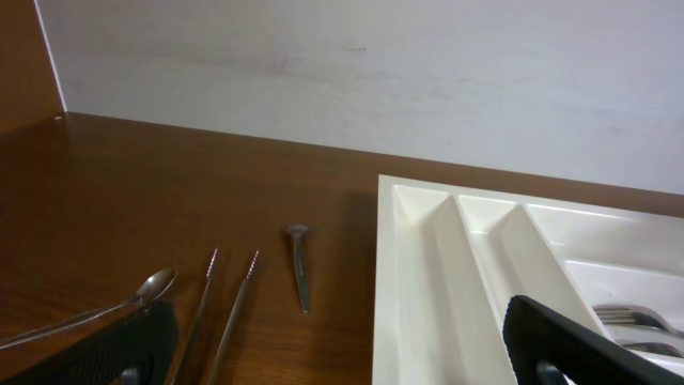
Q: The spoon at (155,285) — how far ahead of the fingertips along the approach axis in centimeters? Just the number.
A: 16.7
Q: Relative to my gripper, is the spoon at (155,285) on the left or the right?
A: left
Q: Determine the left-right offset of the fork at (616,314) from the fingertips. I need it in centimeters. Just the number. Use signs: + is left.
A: -26.3
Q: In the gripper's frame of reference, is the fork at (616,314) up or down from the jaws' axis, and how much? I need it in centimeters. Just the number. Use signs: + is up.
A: -17.9
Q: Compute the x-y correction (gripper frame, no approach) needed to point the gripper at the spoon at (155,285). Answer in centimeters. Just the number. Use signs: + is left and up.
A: (16.6, -13.5)
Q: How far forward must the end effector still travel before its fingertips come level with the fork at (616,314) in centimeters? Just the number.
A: 17.6
